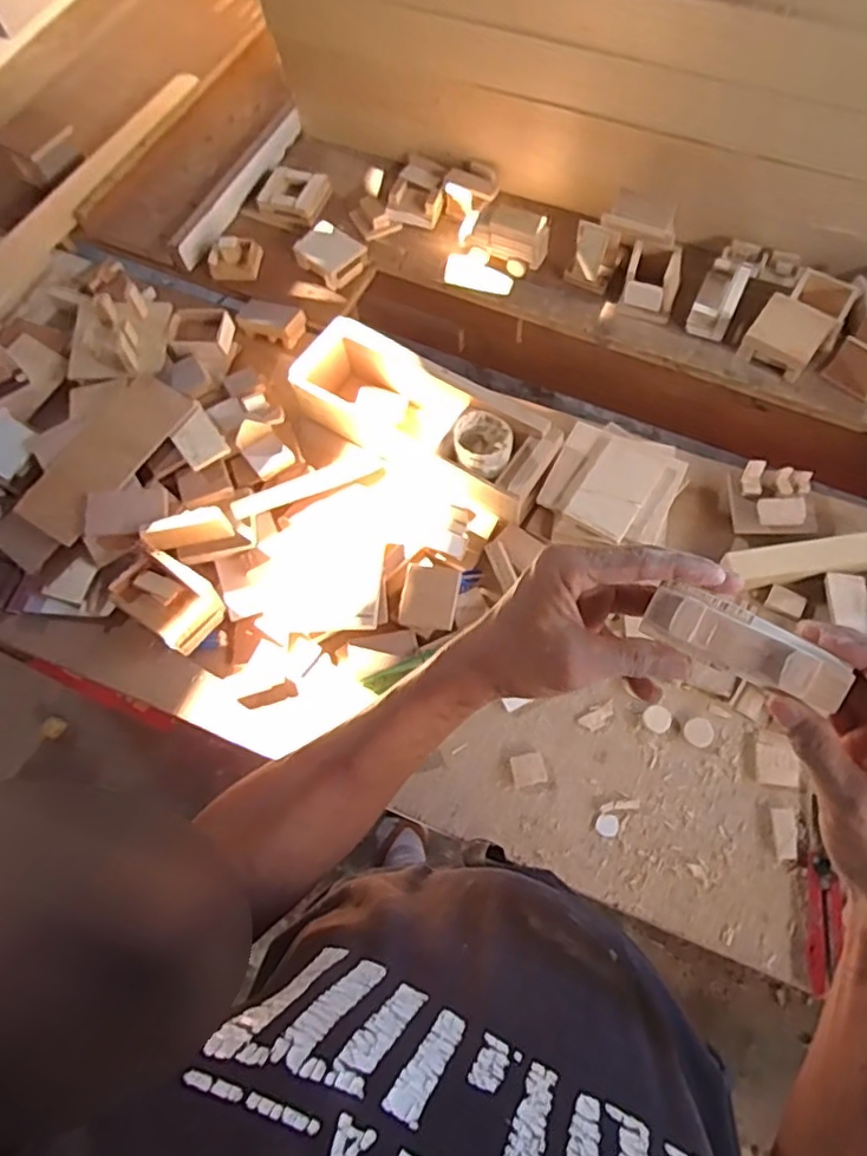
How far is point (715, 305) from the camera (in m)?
0.88
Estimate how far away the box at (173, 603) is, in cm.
76.6
